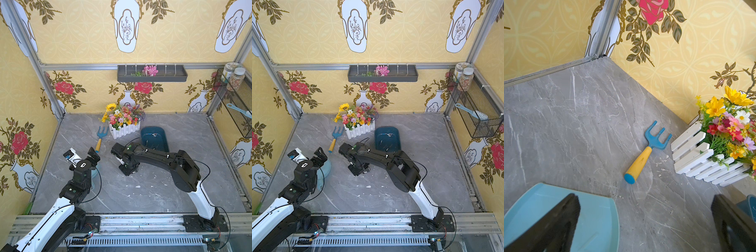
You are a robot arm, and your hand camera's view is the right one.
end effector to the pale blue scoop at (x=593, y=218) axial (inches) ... 2.8
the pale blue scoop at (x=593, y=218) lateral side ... left
